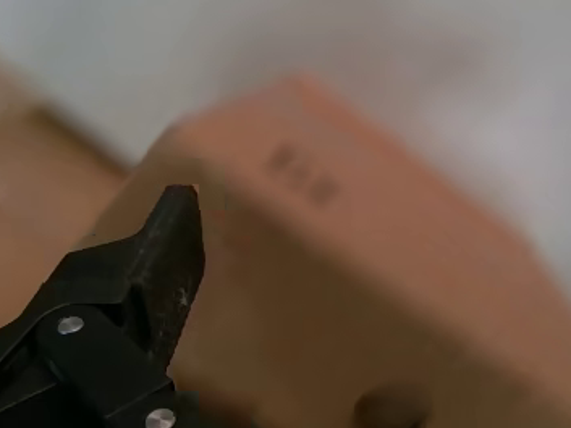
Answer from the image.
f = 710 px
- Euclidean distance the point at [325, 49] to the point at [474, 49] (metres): 0.080
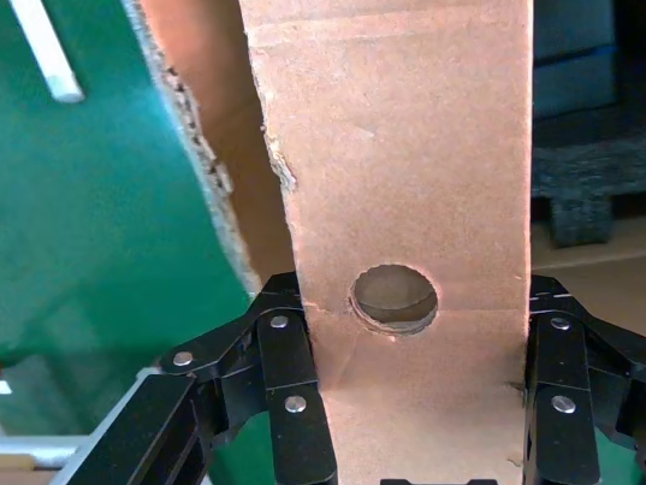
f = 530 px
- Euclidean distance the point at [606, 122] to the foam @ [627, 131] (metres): 0.019
